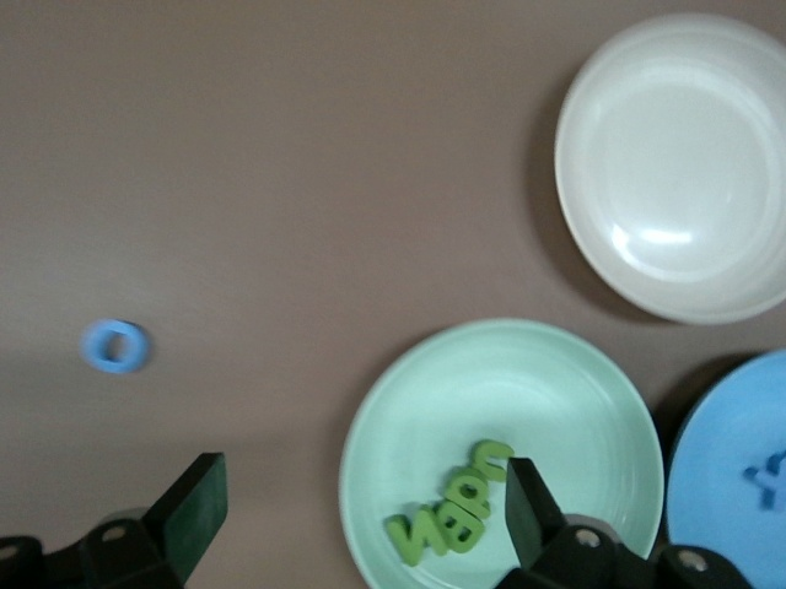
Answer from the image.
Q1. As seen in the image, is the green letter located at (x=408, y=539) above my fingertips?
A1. no

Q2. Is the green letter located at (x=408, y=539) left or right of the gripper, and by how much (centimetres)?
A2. right 1.7 centimetres

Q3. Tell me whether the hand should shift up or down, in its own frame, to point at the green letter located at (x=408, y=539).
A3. down

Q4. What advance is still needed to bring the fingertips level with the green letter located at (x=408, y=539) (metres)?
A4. 0.114 metres

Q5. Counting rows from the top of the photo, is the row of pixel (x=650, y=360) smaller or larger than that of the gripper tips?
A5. smaller

